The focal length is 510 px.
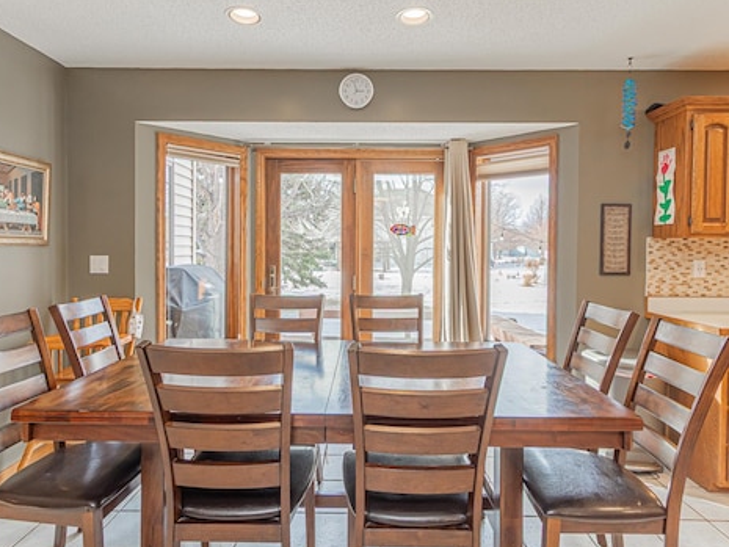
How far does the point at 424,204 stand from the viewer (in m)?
4.12

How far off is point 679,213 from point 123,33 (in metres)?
3.40

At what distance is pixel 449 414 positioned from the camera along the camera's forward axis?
1442mm

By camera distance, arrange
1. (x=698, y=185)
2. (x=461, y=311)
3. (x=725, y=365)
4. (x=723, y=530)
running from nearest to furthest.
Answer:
(x=725, y=365) → (x=723, y=530) → (x=698, y=185) → (x=461, y=311)

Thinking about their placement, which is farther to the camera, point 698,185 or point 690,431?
point 698,185

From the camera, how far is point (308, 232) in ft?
13.6

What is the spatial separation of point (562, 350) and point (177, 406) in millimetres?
2729

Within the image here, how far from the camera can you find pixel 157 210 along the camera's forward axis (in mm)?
3508

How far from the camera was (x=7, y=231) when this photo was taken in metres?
2.78

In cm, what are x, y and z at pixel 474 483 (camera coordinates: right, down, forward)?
(33, 62, 154)

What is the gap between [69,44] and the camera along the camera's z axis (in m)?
2.94

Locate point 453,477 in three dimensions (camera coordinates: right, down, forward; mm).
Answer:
(263, 598, 1521)

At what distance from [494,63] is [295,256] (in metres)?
2.09

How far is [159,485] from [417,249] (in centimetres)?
282

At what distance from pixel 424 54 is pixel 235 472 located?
2.56 meters

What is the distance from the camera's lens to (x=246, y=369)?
1435 mm

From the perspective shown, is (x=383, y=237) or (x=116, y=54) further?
(x=383, y=237)

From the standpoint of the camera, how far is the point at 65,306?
2.09m

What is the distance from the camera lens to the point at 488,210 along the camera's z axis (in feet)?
13.1

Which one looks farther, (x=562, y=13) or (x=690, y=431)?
(x=562, y=13)

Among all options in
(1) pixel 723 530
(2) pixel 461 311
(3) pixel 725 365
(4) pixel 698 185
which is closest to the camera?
(3) pixel 725 365

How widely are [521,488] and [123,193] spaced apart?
2.97m

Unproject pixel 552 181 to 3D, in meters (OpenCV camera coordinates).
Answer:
(1.30, -0.64, 3.48)
